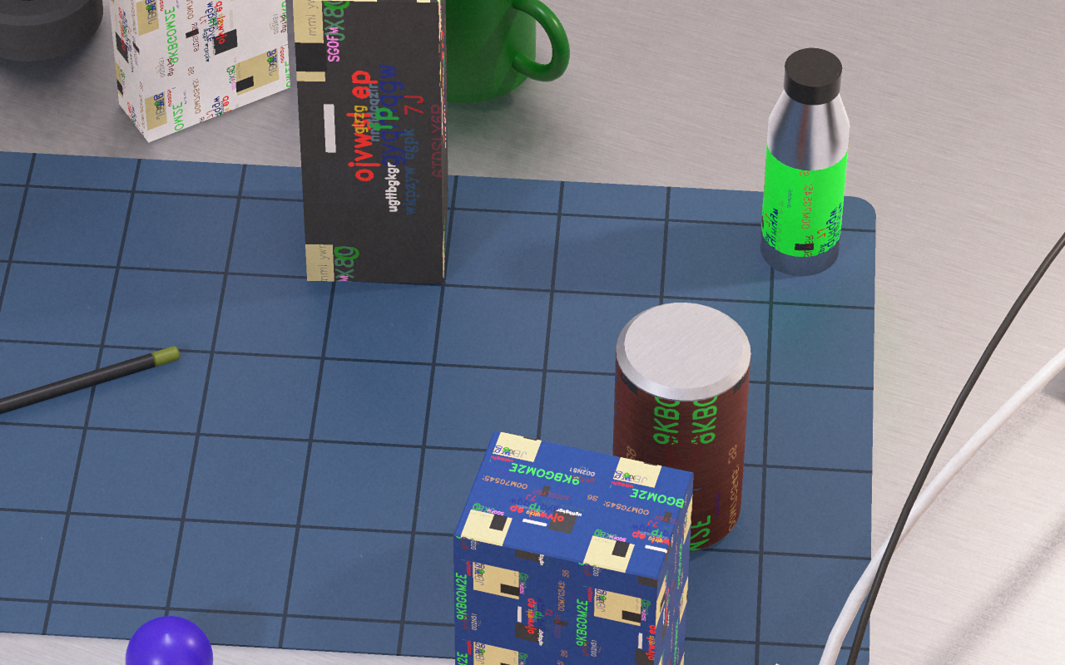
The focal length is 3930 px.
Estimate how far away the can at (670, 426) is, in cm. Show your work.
Real span: about 6.5 cm
Endpoints: (613, 424), (745, 429)
Span in pixels = sqrt((745 - 613)^2 + (429 - 424)^2) = 132 px
Depth = focal length * real span / span in pixels = 3930 * 6.5 / 132 = 193.5 cm
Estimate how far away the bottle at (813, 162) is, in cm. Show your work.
Real span: about 4.3 cm
Endpoints: (765, 159), (846, 165)
Span in pixels = sqrt((846 - 765)^2 + (165 - 159)^2) = 81 px
Depth = focal length * real span / span in pixels = 3930 * 4.3 / 81 = 208.6 cm
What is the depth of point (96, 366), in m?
2.077
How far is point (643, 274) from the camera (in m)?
2.126
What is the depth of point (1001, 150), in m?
2.197
